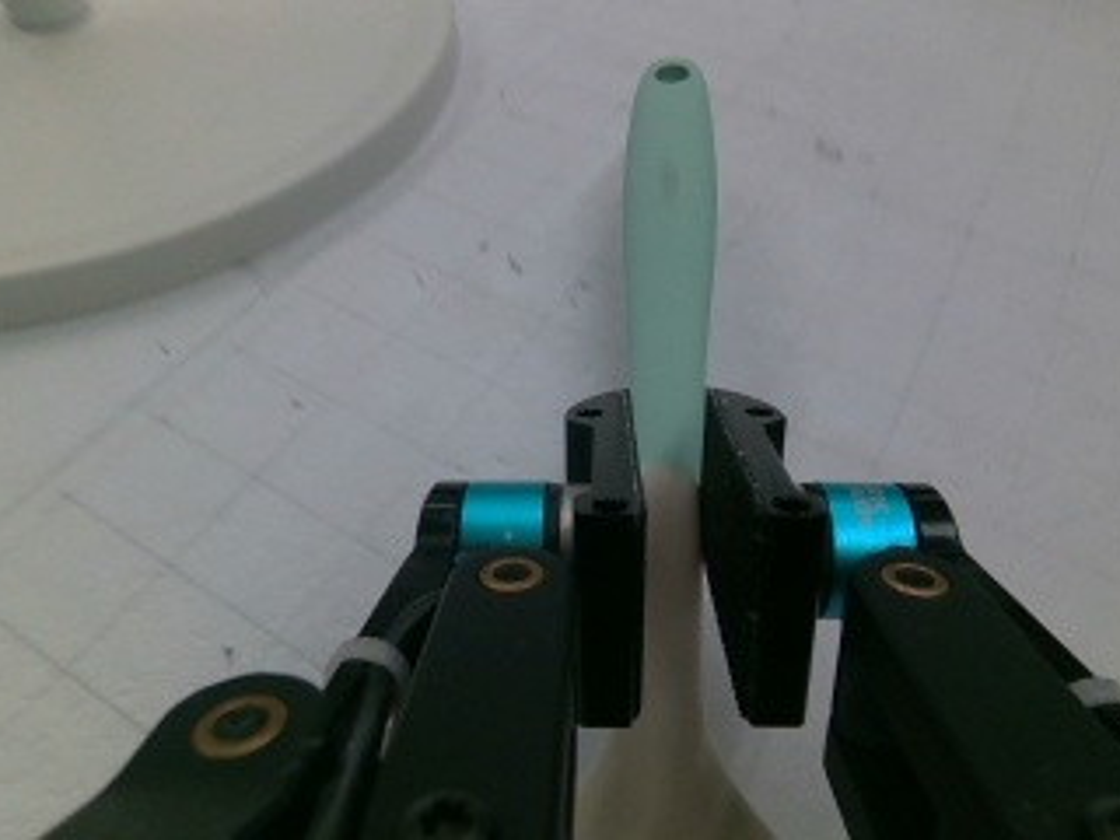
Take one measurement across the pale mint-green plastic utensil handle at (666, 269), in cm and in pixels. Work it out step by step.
True size ≈ 1.3 cm
Edge pixels: (628, 269), (712, 269)
Size in the image = 712 − 628 = 84 px
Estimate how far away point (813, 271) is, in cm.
17.6
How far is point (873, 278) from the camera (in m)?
0.17
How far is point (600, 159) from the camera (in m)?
0.20
